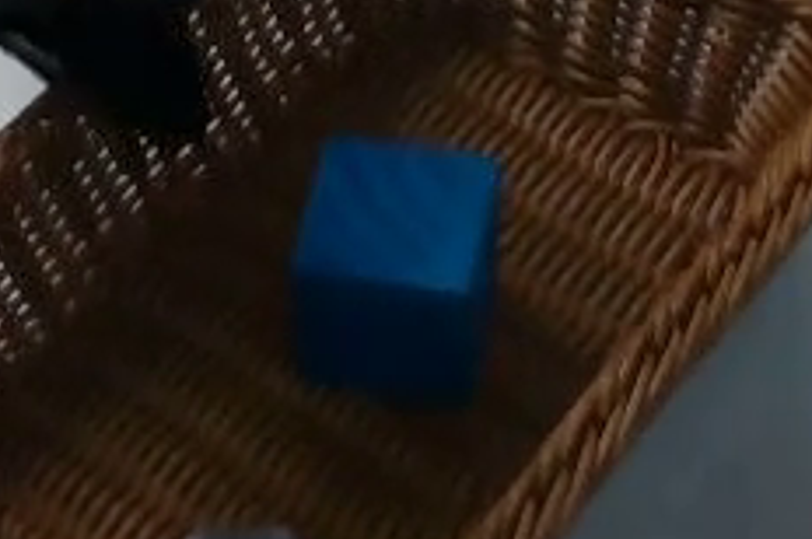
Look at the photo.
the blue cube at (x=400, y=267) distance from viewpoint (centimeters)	56
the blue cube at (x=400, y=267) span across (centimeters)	5
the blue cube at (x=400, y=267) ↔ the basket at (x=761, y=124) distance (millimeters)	136
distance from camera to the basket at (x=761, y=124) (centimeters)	63
